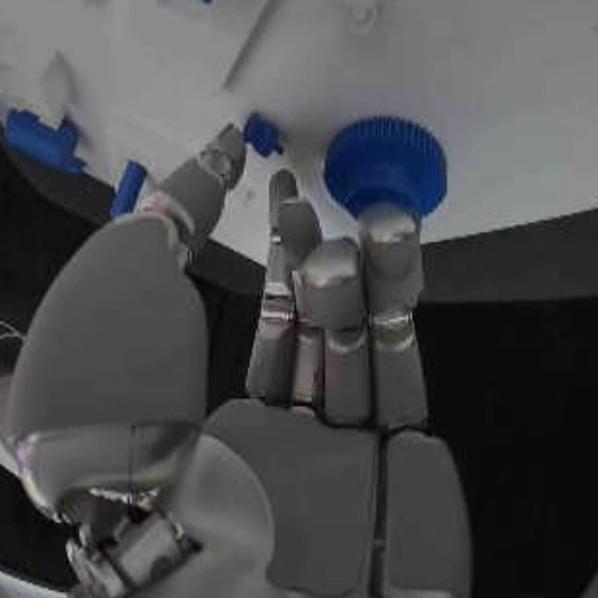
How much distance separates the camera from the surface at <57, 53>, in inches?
3.0 in
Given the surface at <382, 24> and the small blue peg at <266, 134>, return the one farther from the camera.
The small blue peg at <266, 134>
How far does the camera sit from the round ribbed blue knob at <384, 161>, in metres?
0.105 m
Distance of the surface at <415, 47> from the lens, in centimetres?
6.9 cm
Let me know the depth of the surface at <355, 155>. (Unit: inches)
4.3 in
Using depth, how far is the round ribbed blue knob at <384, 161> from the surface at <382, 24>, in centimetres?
4.6 cm
